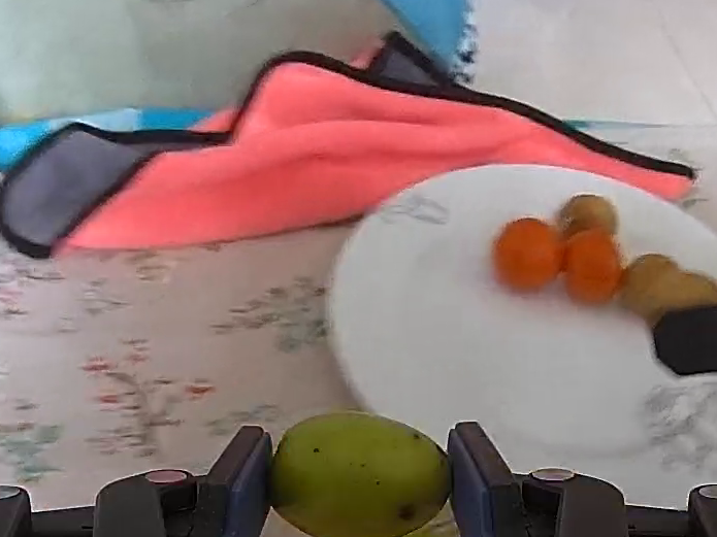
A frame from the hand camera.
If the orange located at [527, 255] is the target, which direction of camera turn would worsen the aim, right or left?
Left
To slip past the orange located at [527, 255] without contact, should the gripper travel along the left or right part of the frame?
Left
